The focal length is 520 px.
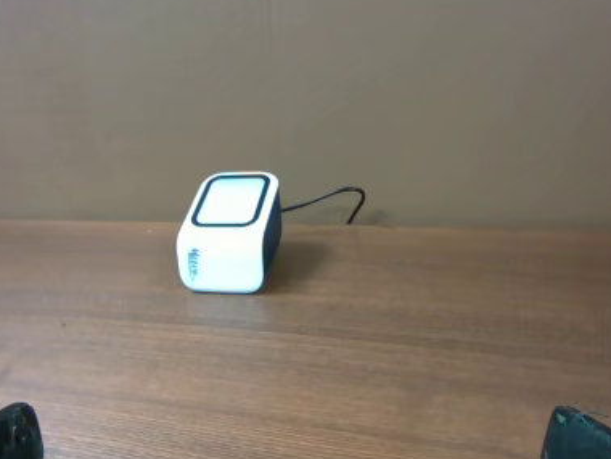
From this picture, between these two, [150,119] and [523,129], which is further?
[150,119]

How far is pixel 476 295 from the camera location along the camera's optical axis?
0.480 m

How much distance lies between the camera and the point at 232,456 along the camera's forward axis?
0.330 meters

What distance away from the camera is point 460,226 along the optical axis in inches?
25.10

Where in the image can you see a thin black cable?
[348, 189]

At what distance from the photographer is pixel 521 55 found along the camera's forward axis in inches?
21.47

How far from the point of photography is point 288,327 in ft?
1.505

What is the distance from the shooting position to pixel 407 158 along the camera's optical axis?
0.619 m

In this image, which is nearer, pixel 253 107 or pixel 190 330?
pixel 190 330

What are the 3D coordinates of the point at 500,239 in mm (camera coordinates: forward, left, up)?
(578, -215, -11)

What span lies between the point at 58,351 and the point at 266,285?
0.658 ft

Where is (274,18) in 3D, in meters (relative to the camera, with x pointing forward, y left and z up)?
(0.587, 0.035, 0.236)

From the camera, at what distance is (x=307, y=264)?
56.2cm

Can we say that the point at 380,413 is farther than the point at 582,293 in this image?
No

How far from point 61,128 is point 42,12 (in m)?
0.148

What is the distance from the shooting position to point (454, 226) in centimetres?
64.0

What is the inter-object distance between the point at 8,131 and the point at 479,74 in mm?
635

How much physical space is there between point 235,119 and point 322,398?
0.390m
